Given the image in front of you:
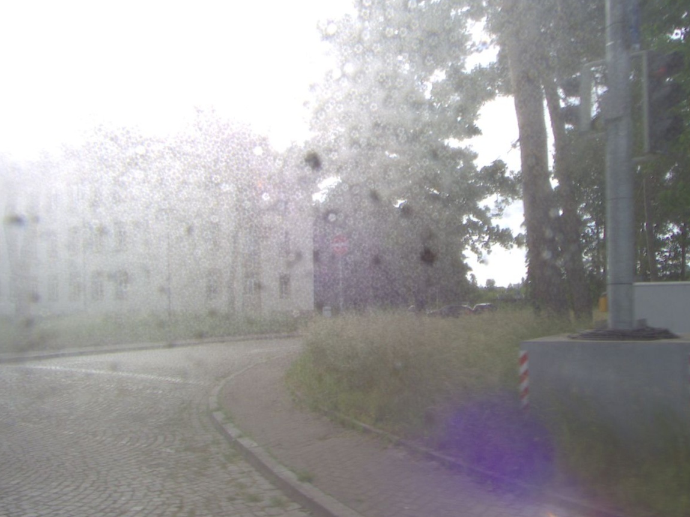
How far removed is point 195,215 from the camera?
4462 cm

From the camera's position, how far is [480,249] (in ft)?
69.8

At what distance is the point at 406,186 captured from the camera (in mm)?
21123

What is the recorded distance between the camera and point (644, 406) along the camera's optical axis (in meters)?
4.27

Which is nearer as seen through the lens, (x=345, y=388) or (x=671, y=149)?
(x=671, y=149)

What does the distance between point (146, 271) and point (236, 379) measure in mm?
34249

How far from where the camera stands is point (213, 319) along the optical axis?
29.6 m

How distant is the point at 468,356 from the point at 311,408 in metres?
3.31

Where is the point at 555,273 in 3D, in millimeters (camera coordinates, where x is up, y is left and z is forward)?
(-275, -4143, 11398)

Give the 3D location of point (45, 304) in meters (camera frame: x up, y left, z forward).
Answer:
(-3.79, 25.14, 51.01)

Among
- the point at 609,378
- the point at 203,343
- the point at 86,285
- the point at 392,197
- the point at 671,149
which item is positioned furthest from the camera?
the point at 86,285

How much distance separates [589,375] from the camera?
4.59 meters

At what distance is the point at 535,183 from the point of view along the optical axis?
1151 cm

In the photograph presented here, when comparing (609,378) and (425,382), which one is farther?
(425,382)

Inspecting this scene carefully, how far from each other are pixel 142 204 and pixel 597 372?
43451 millimetres

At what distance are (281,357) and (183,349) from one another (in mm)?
5397

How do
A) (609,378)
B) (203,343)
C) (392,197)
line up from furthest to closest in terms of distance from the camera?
(203,343), (392,197), (609,378)

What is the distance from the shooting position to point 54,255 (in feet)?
165

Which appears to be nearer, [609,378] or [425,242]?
[609,378]

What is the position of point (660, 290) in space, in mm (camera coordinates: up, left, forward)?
(-360, -3746, 6781)

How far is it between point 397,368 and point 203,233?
129ft

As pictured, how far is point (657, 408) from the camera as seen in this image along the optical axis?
14.0 feet

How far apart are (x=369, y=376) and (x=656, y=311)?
369cm
